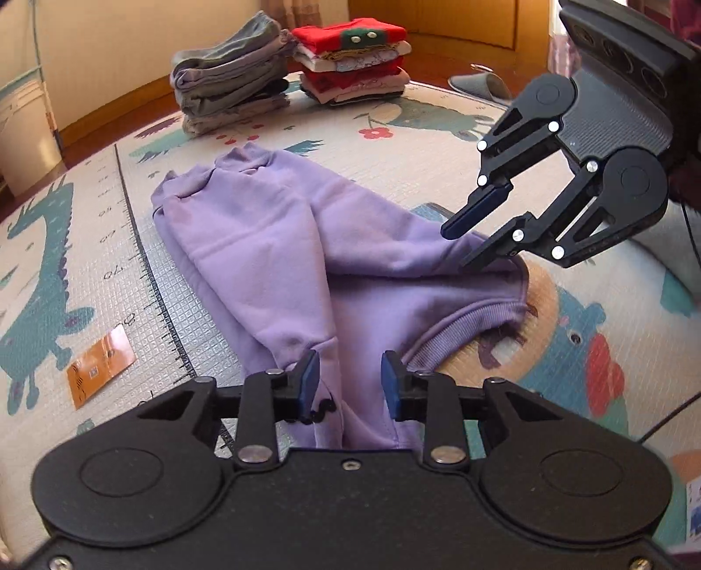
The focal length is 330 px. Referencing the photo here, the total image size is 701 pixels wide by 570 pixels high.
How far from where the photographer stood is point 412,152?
448 millimetres

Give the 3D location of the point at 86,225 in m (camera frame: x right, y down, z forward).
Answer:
(-0.441, -0.095, 0.405)

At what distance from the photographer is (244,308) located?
0.22 metres

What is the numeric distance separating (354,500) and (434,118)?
0.63 m

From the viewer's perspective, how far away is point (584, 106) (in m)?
0.12

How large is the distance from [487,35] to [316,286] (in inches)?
56.44

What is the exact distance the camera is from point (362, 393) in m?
0.20

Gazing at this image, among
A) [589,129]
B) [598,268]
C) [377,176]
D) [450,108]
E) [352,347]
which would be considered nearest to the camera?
[589,129]

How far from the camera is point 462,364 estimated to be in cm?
21.9

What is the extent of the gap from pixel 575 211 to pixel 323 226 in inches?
7.99

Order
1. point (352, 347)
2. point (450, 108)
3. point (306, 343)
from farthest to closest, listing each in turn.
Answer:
point (450, 108), point (352, 347), point (306, 343)

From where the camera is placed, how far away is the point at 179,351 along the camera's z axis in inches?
9.41

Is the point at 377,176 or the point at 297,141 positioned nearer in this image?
the point at 377,176

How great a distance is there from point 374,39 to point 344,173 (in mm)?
339

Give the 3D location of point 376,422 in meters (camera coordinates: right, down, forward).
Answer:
(0.015, 0.085, 0.187)

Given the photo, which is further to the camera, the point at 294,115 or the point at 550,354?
the point at 294,115

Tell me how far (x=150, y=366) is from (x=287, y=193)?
0.679 feet

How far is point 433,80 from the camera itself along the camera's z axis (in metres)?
0.80

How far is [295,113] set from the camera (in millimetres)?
614

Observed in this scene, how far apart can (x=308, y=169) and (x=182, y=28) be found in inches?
58.02

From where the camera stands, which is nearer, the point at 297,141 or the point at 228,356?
the point at 228,356

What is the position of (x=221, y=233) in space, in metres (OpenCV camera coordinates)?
(-0.124, -0.047, 0.292)

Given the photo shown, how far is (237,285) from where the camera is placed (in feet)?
0.78
